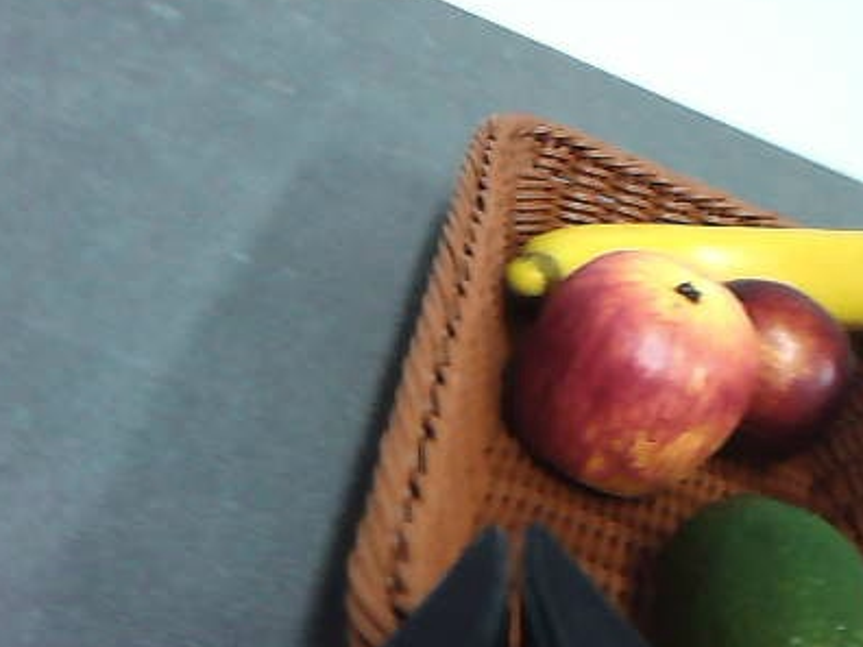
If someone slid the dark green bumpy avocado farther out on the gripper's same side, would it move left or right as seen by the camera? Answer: right
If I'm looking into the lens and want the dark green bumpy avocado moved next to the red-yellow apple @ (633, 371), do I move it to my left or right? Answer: right
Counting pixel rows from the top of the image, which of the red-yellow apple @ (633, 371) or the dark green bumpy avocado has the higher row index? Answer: the dark green bumpy avocado
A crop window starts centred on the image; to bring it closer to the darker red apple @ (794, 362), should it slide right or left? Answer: right
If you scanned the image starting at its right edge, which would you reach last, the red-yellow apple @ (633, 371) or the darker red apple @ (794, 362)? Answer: the red-yellow apple
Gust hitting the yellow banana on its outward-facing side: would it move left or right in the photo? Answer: left
